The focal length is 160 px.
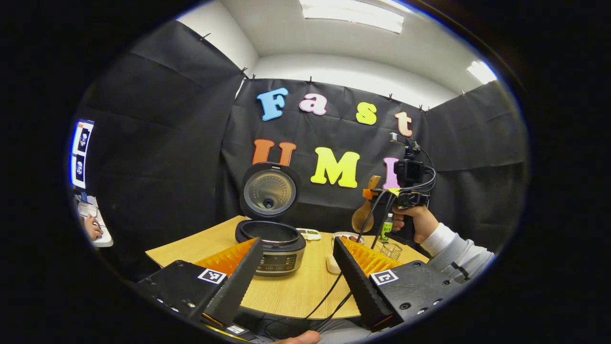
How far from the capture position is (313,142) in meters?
1.049

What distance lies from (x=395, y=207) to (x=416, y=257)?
0.616 m

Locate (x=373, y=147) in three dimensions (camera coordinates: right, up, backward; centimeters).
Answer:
(52.2, 23.1, -104.6)

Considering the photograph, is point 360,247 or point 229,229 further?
point 229,229

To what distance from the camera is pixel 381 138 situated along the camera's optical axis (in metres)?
1.041

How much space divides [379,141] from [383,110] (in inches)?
13.56

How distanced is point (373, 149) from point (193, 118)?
1.272m

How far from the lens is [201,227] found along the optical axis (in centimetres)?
85.5

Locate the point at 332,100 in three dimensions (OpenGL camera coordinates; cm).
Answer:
(23.1, 67.0, -107.3)

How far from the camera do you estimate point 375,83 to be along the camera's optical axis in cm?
112.9

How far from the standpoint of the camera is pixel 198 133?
2.527 feet

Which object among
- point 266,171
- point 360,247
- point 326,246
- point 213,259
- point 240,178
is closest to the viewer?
point 213,259

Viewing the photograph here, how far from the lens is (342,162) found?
3.400 feet

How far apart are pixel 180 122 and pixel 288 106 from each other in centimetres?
79.1

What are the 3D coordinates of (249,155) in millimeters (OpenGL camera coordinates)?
(-385, 149, -1029)

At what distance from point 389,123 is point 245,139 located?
114.4 cm

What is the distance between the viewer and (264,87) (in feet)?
3.520

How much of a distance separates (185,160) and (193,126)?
24.0cm

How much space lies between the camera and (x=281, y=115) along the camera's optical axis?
41.74 inches

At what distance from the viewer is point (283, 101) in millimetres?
1066

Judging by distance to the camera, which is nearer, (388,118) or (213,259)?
(213,259)

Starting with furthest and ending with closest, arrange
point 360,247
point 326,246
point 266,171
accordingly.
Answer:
point 326,246
point 266,171
point 360,247
